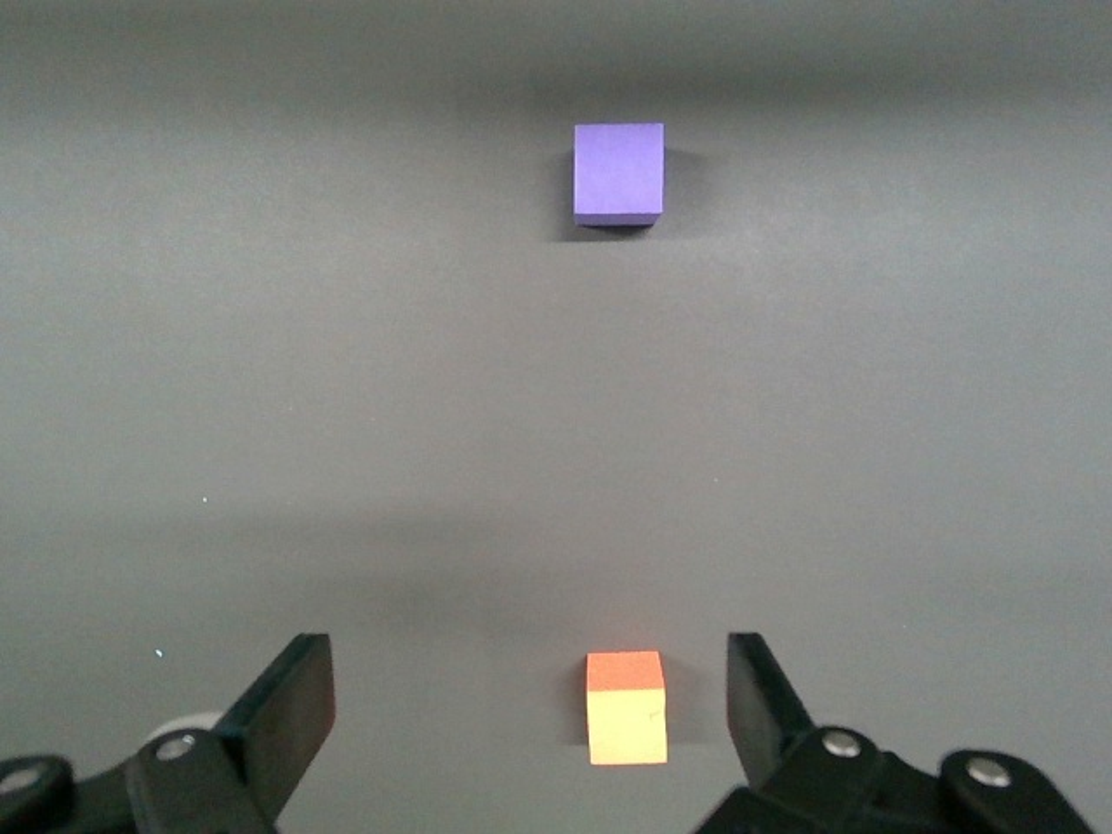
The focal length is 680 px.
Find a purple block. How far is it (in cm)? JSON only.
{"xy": [619, 157], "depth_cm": 45.8}
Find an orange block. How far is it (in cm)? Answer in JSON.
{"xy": [628, 730], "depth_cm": 51.3}
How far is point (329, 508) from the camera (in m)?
0.565
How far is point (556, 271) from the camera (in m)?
0.527
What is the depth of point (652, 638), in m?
0.567
